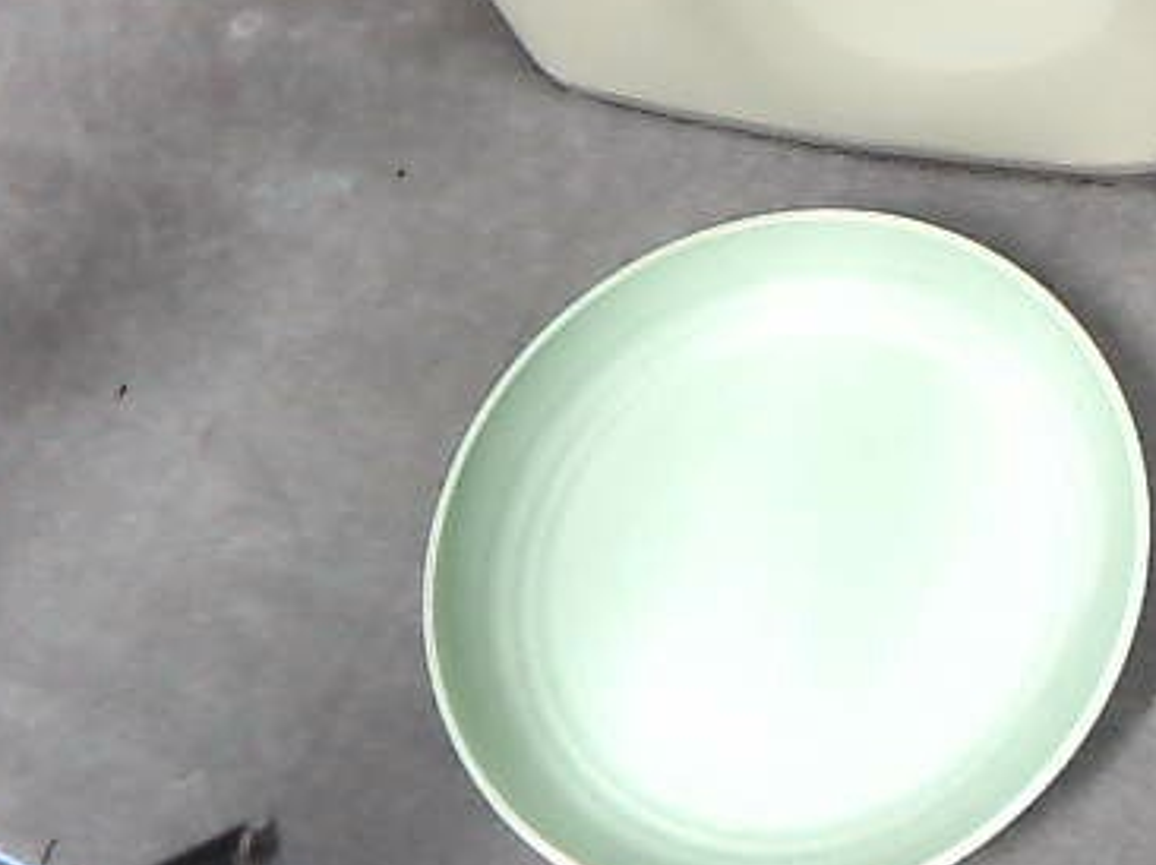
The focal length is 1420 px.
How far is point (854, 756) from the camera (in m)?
0.371
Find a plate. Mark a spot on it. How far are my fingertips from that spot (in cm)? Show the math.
Where the fingertips would meet: pixel (791, 857), depth ≈ 13.4 cm
Plate: pixel (784, 572), depth ≈ 39.4 cm
Ahead = object depth - fingertip depth = 39.4 - 13.4 = 26.0 cm
Right of the fingertips ≈ -0.2 cm
Down from the fingertips ≈ -2.9 cm
Straight-line distance = sqrt(ahead^2 + right^2 + down^2) = sqrt(26.0^2 + (-0.2)^2 + (-2.9)^2) = 26.2 cm
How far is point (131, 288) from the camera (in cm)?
50.2
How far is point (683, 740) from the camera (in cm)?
38.6
